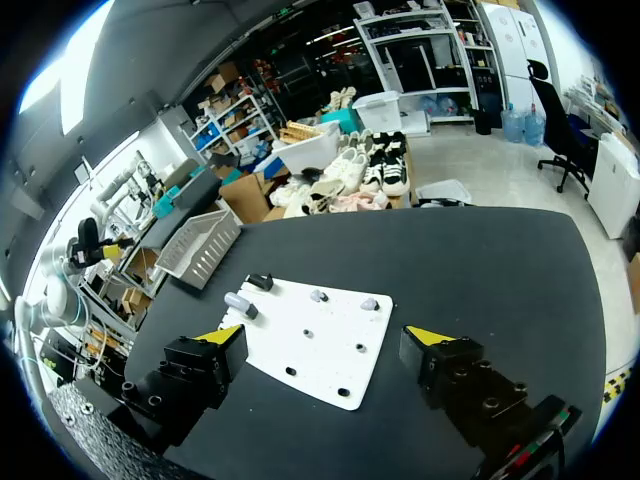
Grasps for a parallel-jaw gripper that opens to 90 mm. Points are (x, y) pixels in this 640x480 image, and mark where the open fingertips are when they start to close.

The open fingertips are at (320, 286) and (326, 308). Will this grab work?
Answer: Yes

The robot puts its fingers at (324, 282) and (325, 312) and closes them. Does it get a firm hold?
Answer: Yes

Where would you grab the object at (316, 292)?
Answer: [[320, 282], [320, 315]]

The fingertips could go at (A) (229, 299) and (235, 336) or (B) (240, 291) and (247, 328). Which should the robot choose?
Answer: B

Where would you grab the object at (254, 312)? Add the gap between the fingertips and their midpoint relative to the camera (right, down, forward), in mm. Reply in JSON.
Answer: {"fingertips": [[238, 319], [250, 297]], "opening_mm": 45, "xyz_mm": [-139, 100, 340]}

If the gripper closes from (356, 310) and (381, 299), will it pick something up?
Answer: Yes

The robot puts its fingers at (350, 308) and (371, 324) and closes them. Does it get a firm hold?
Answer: No

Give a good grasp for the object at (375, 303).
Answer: [[366, 296], [373, 317]]

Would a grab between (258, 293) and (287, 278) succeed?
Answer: No

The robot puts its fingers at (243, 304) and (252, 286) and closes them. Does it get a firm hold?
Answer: No

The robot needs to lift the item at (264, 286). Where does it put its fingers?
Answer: [[253, 297], [266, 271]]

